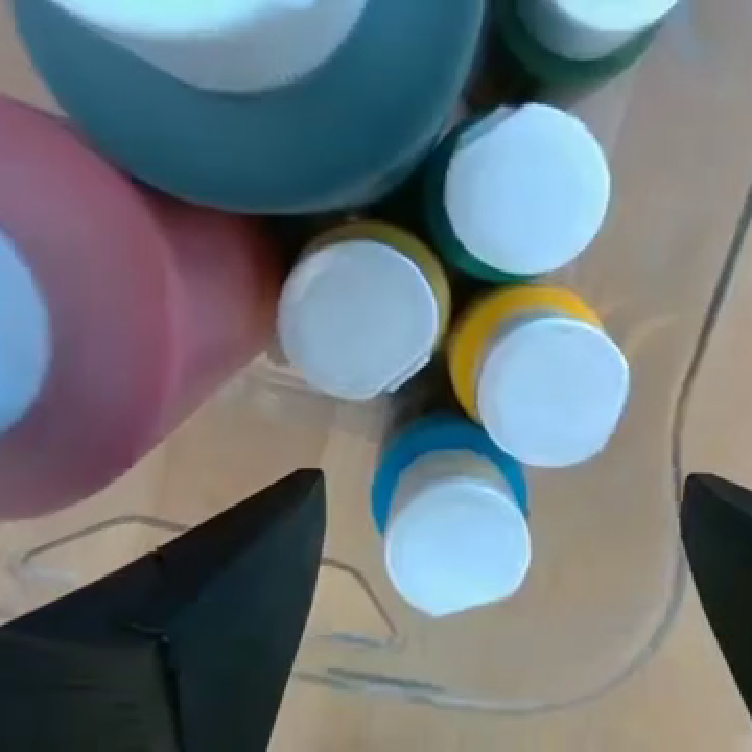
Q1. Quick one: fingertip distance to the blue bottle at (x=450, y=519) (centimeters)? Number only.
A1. 1.4

